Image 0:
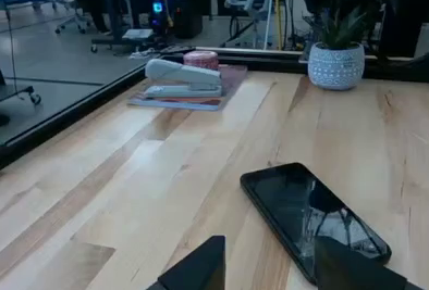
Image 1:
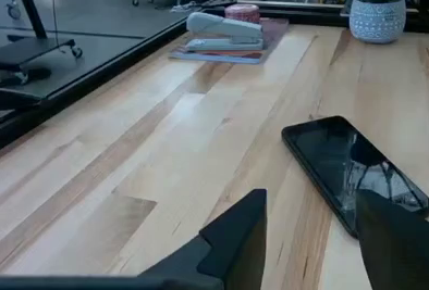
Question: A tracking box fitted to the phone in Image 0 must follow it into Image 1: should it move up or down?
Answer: up

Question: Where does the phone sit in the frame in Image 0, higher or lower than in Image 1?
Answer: lower

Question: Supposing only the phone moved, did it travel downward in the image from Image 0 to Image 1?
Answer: no

